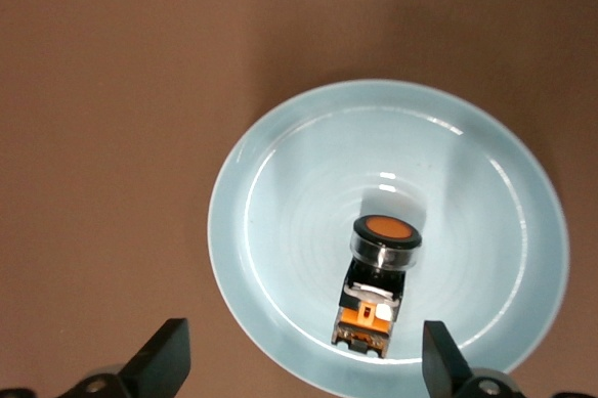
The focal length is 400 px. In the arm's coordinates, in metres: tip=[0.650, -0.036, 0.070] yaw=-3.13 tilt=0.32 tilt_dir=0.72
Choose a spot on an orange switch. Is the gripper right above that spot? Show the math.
Orange switch: pixel (376, 281)
Going straight down, the gripper lands at: (340, 270)
Offset right in the image ≈ 0.024 m
Offset up in the image ≈ 0.012 m (measured in the arm's xy plane; from this camera angle, the point appears below the landing spot)
Image right, in the arm's axes = (cos(yaw), sin(yaw)) = (cos(-3.13), sin(-3.13)) = (-1.000, -0.012)
Image up, in the arm's axes = (-sin(yaw), cos(yaw)) = (0.012, -1.000)
Move = offset right * image right + offset up * image up = 0.024 * (-1.000, -0.012) + 0.012 * (0.012, -1.000) = (-0.024, -0.012) m
New position = tip + move = (0.650, -0.036) + (-0.024, -0.012) = (0.626, -0.048) m
Length of the move = sqrt((-0.024)^2 + (-0.012)^2) = 0.027 m
Lined up (within 0.02 m)? 0.027 >= 0.02, so no
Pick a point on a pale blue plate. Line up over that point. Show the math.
Pale blue plate: pixel (288, 251)
Going straight down, the gripper lands at: (340, 270)
Offset right in the image ≈ -0.030 m
Offset up in the image ≈ 0.010 m
Image right, in the arm's axes = (cos(yaw), sin(yaw)) = (cos(-3.13), sin(-3.13)) = (-1.000, -0.012)
Image up, in the arm's axes = (-sin(yaw), cos(yaw)) = (0.012, -1.000)
Move = offset right * image right + offset up * image up = -0.030 * (-1.000, -0.012) + 0.010 * (0.012, -1.000) = (0.030, -0.010) m
New position = tip + move = (0.650, -0.036) + (0.030, -0.010) = (0.680, -0.046) m
Length of the move = sqrt(0.030^2 + (-0.010)^2) = 0.032 m
Lined up already (within 0.02 m)? 0.032 >= 0.02, so no
